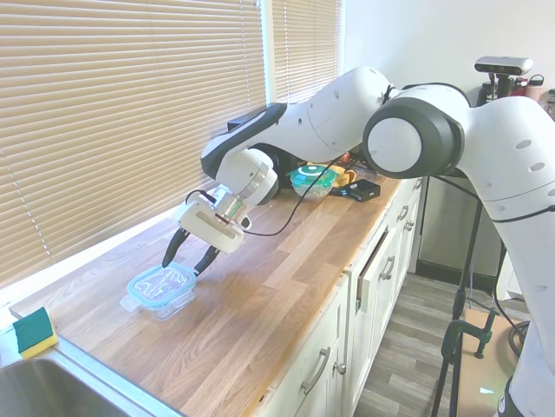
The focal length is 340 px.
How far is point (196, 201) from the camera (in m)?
0.768
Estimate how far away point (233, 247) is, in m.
0.886
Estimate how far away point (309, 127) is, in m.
0.560
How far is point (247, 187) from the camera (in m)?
0.724
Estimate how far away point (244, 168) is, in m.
0.712
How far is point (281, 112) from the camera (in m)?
0.588
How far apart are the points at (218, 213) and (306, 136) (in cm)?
33.4
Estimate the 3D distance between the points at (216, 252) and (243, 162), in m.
0.271
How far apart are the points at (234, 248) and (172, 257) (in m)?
0.166
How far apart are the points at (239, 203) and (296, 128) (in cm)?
29.6
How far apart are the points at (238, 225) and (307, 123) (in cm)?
38.0
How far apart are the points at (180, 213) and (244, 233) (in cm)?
18.6
